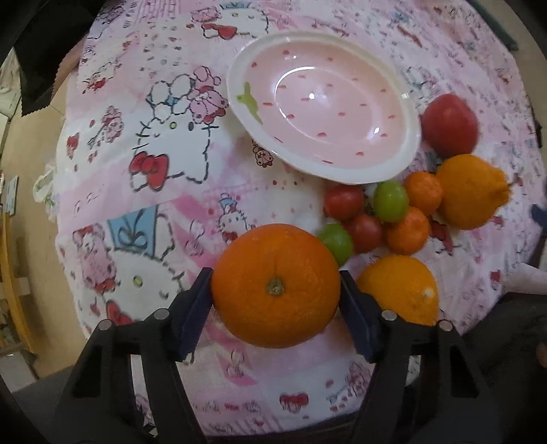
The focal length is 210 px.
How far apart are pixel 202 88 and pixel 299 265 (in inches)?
7.46

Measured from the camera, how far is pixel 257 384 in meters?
0.141

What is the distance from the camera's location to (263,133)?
0.509 feet

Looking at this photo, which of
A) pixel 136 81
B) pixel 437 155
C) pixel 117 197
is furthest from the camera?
pixel 437 155

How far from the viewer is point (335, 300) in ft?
0.311

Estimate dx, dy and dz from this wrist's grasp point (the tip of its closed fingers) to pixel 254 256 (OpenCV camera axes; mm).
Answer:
(-9, -18, -37)

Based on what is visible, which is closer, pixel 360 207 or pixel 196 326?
pixel 196 326

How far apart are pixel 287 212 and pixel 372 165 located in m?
0.087

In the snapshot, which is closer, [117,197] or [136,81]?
[117,197]

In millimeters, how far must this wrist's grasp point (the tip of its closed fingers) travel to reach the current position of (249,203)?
61

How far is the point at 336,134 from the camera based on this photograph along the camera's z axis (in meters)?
0.185

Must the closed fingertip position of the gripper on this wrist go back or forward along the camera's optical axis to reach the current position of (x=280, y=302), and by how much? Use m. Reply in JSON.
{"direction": "back", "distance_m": 0.045}

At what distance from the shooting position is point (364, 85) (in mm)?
197

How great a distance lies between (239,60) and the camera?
160 millimetres

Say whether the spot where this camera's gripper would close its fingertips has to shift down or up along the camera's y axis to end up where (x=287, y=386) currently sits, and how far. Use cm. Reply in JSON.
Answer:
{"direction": "down", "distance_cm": 11.4}

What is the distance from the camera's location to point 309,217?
0.558 ft

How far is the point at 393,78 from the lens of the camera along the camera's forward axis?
18.0 cm

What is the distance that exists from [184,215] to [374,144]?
7.35 inches

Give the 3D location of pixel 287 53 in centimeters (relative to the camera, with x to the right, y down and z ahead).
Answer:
(1.4, -18.7, 18.4)

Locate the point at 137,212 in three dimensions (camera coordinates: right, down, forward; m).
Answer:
(-0.111, -0.005, 0.145)

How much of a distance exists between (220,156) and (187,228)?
6.2 centimetres

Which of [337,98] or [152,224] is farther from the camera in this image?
[337,98]

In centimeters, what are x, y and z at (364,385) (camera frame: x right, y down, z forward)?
(9.0, 16.9, 14.8)

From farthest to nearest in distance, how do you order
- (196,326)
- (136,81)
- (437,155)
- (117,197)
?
(437,155), (136,81), (117,197), (196,326)

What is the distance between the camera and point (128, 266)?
5.60 inches

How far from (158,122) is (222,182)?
96 millimetres

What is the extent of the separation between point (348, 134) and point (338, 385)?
0.805ft
